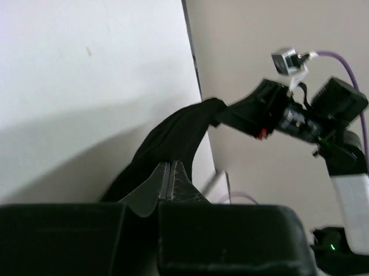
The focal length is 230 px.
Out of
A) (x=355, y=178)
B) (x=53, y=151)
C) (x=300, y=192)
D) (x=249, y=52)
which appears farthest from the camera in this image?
(x=300, y=192)

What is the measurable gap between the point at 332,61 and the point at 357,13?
11.4cm

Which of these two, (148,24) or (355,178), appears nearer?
(355,178)

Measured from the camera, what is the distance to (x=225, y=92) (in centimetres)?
80.5

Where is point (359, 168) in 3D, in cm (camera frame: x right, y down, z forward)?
(30.7, 4.9, 38.3)

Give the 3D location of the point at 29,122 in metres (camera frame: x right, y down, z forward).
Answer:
(-0.215, -0.026, 0.320)

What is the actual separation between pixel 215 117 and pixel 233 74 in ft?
1.395

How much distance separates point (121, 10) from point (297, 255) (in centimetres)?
54.0

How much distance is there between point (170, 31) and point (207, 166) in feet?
1.494

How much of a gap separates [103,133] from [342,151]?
42.1 cm

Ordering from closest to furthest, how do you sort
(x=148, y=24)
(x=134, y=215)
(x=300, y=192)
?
(x=134, y=215) → (x=148, y=24) → (x=300, y=192)

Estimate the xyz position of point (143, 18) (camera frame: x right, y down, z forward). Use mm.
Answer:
(-86, -284, 524)

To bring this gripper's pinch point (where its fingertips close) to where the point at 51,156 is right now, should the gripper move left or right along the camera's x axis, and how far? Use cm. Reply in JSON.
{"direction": "left", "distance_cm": 19.3}

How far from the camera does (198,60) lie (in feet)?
2.643

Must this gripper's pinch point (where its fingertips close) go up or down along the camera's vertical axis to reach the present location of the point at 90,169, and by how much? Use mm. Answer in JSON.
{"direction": "down", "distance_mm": 37}

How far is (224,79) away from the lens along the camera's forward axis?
31.01 inches

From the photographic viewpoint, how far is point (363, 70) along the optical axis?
1.914ft

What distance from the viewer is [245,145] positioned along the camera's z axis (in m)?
0.849

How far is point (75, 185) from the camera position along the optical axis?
38.0cm

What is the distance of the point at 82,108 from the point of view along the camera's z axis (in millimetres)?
392

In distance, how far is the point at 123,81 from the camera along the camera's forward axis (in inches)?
18.58

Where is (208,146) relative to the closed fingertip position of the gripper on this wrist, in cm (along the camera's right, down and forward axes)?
(10.7, 0.5, 66.8)

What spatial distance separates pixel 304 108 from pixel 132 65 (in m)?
0.359

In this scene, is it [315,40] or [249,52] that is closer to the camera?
[315,40]

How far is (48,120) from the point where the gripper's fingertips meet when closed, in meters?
0.279

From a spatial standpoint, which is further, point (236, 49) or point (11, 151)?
point (236, 49)

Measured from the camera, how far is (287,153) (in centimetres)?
77.9
